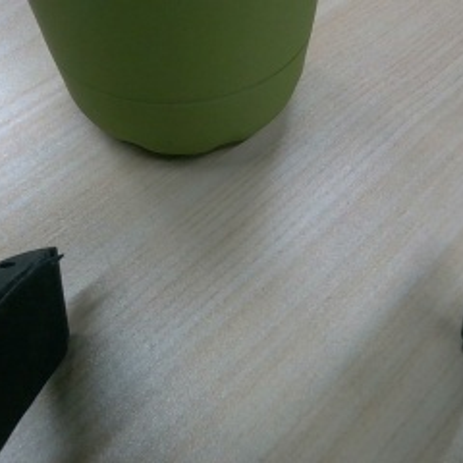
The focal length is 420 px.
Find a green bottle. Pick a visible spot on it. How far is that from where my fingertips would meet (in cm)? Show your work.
Where the fingertips would meet: at (267, 259), depth ≈ 11.4 cm
Green bottle: at (182, 68), depth ≈ 8.9 cm
Forward = object depth - fingertip depth = 8.9 - 11.4 = -2.5 cm
Right of the fingertips ≈ -2.0 cm
Down from the fingertips ≈ -4.2 cm
Straight-line distance = sqrt(forward^2 + right^2 + down^2) = sqrt((-2.5)^2 + (-2.0)^2 + (-4.2)^2) = 5.3 cm
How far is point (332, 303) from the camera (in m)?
0.10
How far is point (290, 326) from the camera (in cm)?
9.9
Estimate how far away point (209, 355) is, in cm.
9.6
